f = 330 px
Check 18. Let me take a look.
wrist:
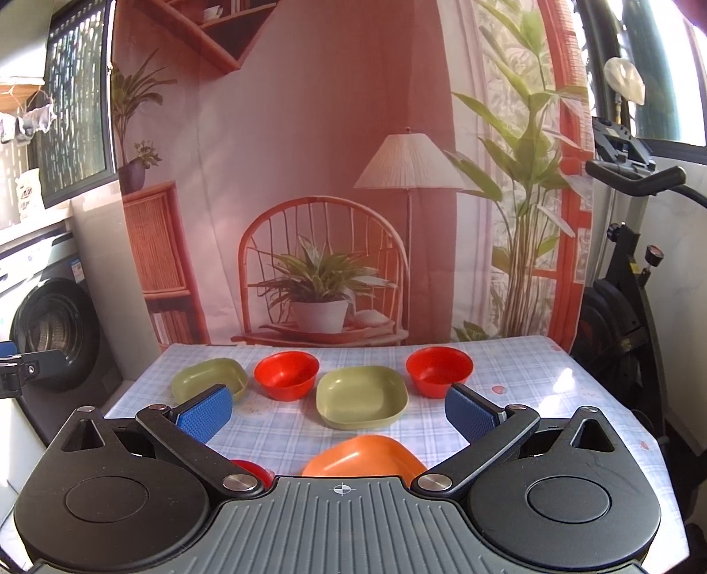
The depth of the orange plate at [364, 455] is 44 centimeters.
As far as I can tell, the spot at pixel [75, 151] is 126 centimeters from the camera.
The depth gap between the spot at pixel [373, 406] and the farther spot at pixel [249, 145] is 13 centimeters.
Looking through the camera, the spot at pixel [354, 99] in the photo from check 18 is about 61 centimeters away.
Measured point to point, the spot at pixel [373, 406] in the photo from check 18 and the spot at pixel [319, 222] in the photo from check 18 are 42 centimeters apart.
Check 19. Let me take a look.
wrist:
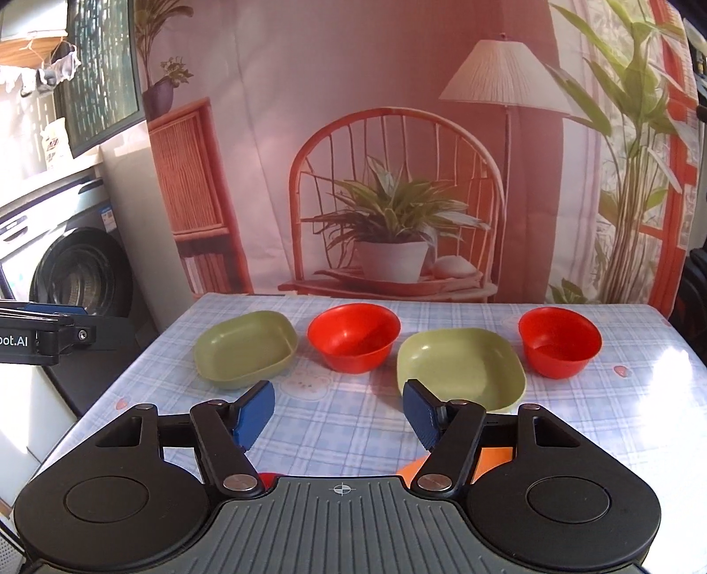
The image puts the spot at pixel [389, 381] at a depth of 40 centimeters.
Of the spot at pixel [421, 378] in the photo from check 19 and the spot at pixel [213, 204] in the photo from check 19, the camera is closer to the spot at pixel [421, 378] in the photo from check 19.
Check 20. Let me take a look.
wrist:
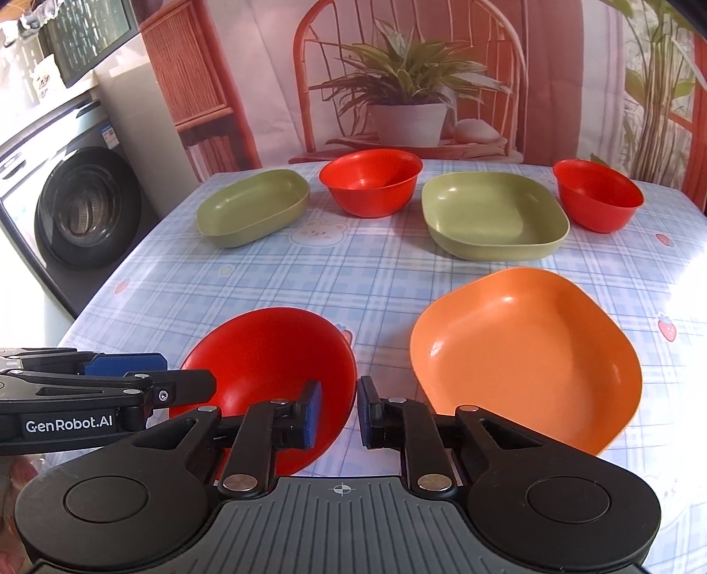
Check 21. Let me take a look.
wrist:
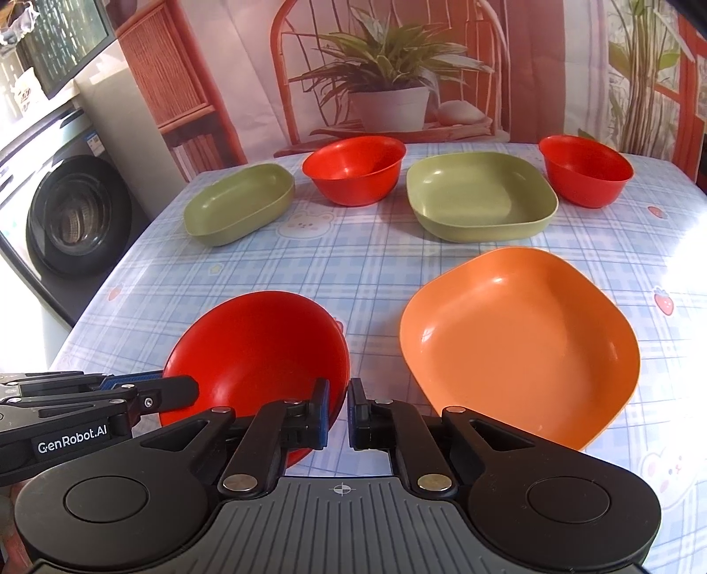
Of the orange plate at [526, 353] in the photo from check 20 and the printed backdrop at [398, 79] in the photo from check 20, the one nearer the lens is the orange plate.
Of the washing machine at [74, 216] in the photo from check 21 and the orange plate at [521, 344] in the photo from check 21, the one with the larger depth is the washing machine.
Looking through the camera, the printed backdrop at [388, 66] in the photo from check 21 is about 45 centimeters away.
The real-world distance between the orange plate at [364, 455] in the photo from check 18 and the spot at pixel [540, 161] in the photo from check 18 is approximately 73 centimeters.
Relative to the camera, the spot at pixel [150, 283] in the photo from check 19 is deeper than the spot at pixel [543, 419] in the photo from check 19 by 132 centimeters.
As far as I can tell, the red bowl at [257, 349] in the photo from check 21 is 20 centimeters from the camera.
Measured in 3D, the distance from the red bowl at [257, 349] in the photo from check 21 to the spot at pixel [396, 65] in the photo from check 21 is 53 centimeters.
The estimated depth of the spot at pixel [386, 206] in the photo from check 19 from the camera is 59 centimeters.
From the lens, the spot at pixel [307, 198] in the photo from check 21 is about 41 centimeters away.
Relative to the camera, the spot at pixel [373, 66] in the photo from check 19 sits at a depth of 46 centimeters.
